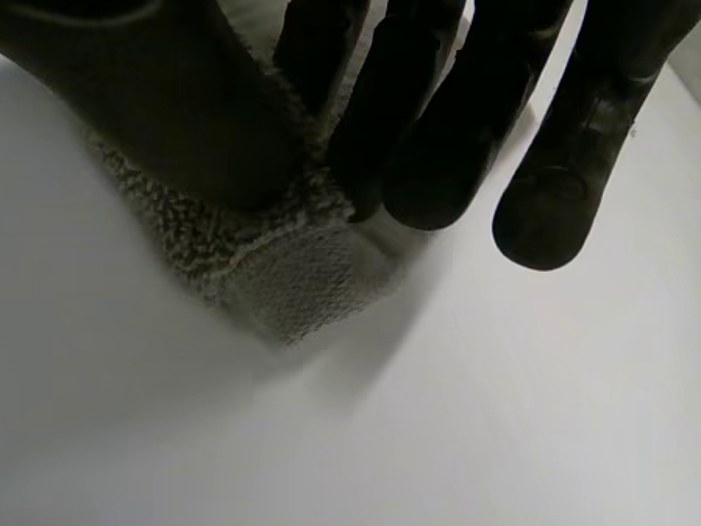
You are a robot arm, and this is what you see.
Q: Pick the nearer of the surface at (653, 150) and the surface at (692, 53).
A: The surface at (653, 150)
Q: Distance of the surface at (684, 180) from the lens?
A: 44.8 centimeters
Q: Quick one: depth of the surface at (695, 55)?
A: 58.2 centimeters
